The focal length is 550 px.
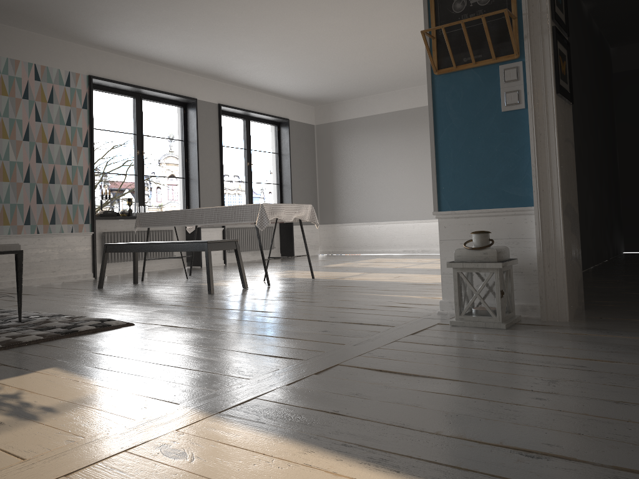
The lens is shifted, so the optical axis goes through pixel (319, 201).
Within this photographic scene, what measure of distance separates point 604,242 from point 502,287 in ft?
14.9

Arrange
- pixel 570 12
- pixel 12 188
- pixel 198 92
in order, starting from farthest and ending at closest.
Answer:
pixel 198 92, pixel 12 188, pixel 570 12

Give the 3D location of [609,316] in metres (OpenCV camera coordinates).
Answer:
(1.53, 0.61, 2.91)

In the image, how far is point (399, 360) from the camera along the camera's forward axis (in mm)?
2145

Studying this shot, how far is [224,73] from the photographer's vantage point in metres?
8.63

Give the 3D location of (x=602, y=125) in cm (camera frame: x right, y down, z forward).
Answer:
(358, -96, 699)

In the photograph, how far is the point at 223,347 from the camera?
252cm

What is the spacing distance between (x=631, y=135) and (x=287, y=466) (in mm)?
8268

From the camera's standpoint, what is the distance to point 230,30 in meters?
6.78

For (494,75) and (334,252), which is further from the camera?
(334,252)

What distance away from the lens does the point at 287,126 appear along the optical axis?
10.5m

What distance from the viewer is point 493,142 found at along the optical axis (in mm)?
3070

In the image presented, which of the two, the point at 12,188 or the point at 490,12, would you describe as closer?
the point at 490,12

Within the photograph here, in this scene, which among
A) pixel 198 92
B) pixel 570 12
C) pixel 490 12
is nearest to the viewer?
pixel 490 12

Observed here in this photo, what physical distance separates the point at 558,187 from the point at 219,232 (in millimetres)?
6670

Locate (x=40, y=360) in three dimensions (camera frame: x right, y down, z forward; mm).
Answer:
(-1212, 692, 2401)

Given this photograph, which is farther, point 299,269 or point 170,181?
point 170,181

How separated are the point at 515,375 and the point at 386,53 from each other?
665 centimetres

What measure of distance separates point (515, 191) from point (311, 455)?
213cm

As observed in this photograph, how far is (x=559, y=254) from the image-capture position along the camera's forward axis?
2.84m

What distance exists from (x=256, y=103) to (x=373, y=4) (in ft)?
13.3

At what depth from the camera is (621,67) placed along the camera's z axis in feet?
26.4

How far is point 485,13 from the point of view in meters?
3.10
